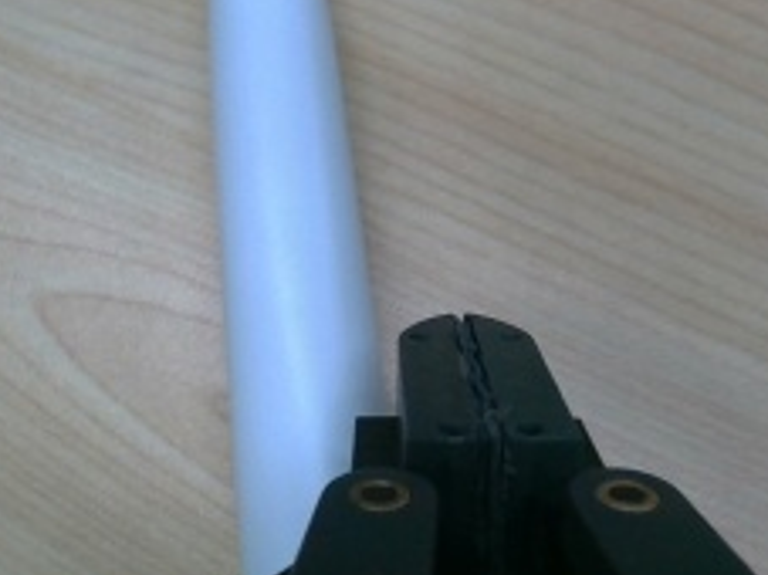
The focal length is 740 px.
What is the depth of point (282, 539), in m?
0.09
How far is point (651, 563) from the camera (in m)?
0.06
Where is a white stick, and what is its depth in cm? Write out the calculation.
Pixel: (296, 285)
Endpoints: (225, 256), (363, 247)
Apparent span = √((363 - 225)² + (256 - 247)²) = 138 px
True span ≈ 2.4 cm
Depth = focal length × true span / apparent span = 740 × 2.4 / 138 = 12.9 cm
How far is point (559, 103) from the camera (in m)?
0.15
